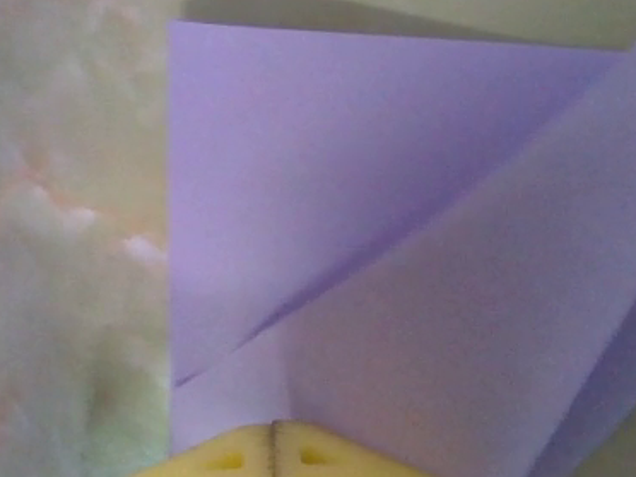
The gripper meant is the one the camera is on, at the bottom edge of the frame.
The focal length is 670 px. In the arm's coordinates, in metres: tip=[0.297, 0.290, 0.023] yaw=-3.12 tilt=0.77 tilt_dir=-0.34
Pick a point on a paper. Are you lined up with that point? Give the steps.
Paper: at (450, 252)
Spot straight below the gripper: (309, 430)
Gap right in the image ≈ 0.022 m
Gap up in the image ≈ 0.031 m
Image right, in the arm's axes = (cos(yaw), sin(yaw)) = (cos(-3.12), sin(-3.12)) = (-1.000, -0.022)
Image up, in the arm's axes = (-sin(yaw), cos(yaw)) = (0.022, -1.000)
Move = gap right × image right + gap up × image up = 0.022 × (-1.000, -0.022) + 0.031 × (0.022, -1.000) = (-0.021, -0.031) m
New position = tip + move = (0.297, 0.290) + (-0.021, -0.031) = (0.276, 0.259) m
Length of the move = √((-0.021)² + (-0.031)²) = 0.037 m
Lined up (within 0.02 m)? 0.037 ≥ 0.02, so no
